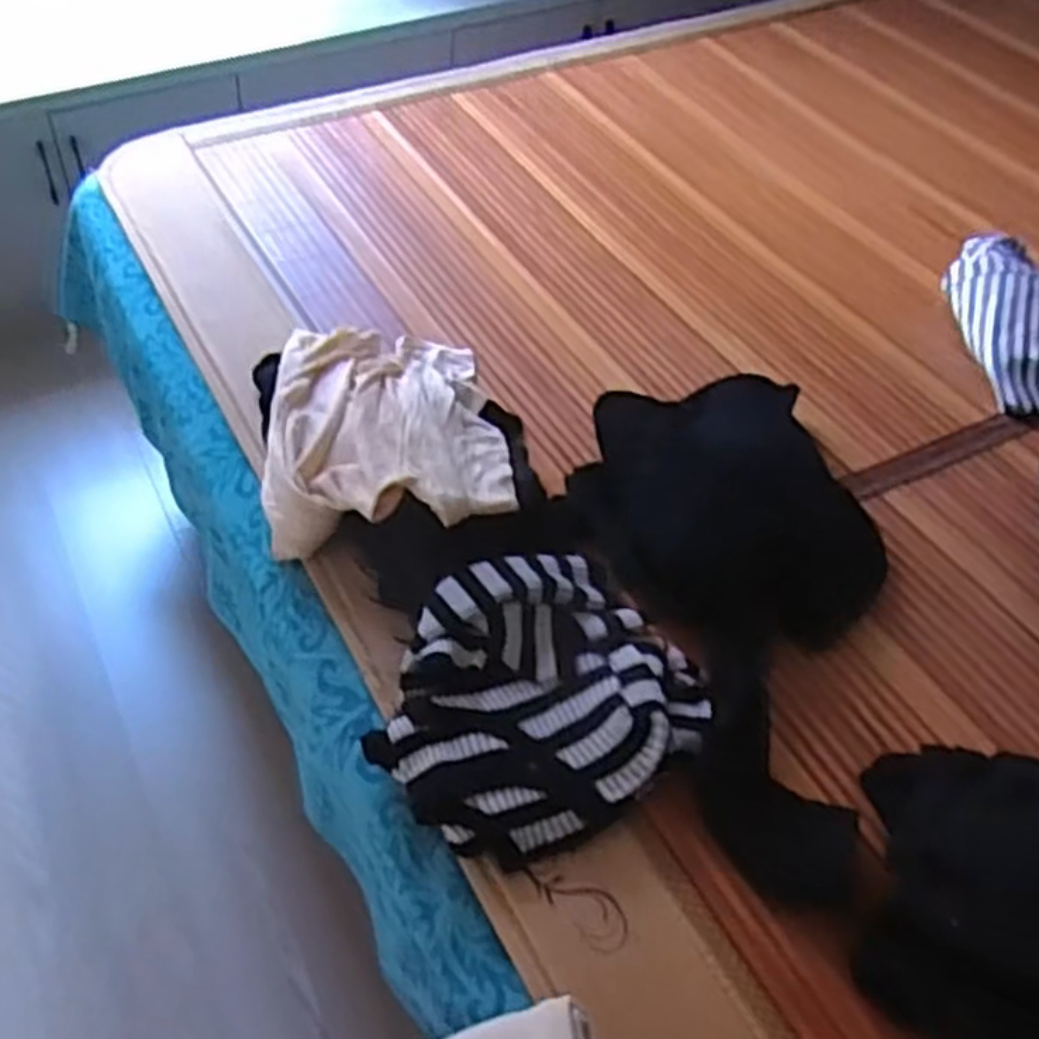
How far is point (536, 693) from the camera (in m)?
0.67
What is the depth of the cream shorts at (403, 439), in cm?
87.8
